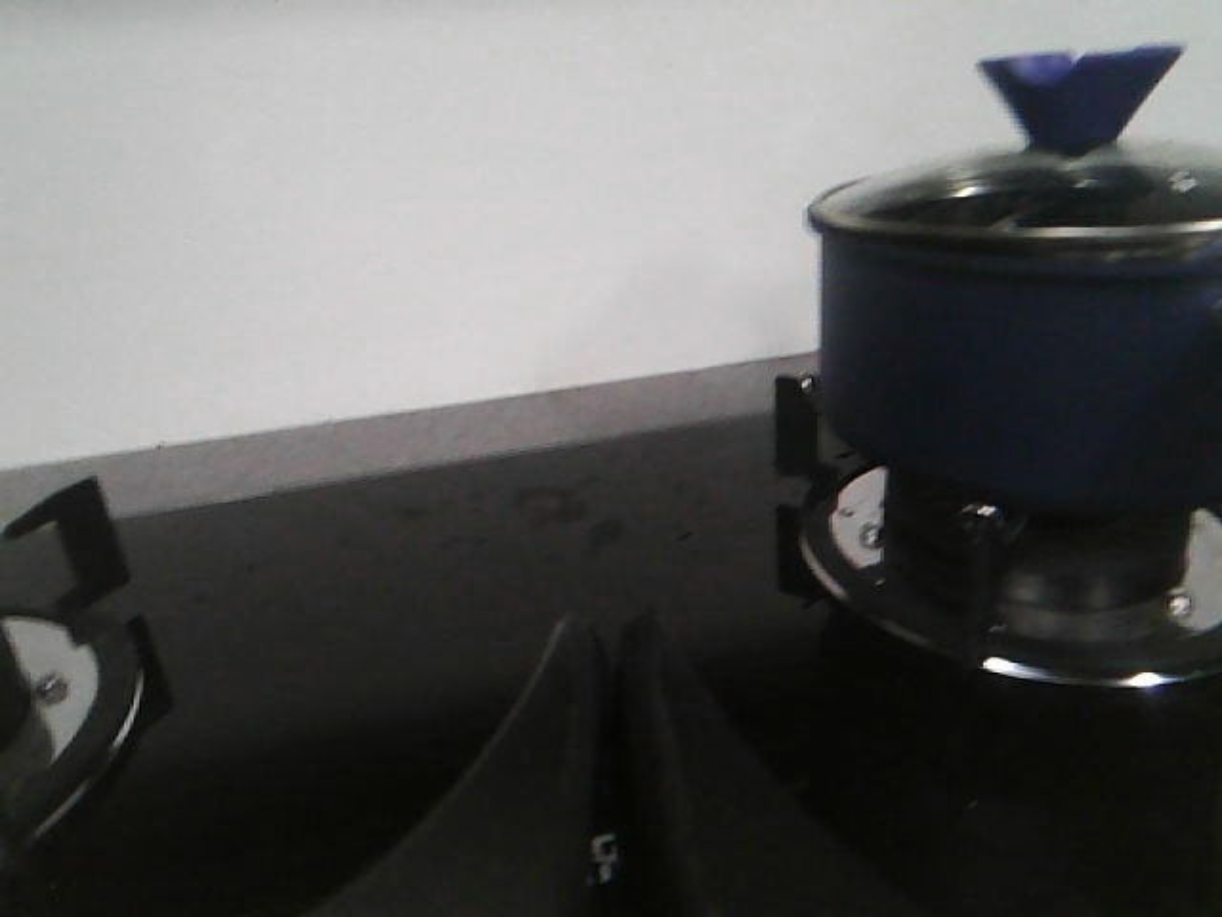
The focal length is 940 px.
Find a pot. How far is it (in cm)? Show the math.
Pixel: (1020, 354)
Endpoints: (1015, 58), (1015, 505)
Size in pixels = 505 − 58 = 447 px
Actual size ≈ 14.9 cm
Depth = focal length × actual size / size in pixels = 940 × 14.9 / 447 = 31.3 cm
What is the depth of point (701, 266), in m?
0.596
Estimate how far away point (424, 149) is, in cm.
53.4
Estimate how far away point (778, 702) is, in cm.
31.8
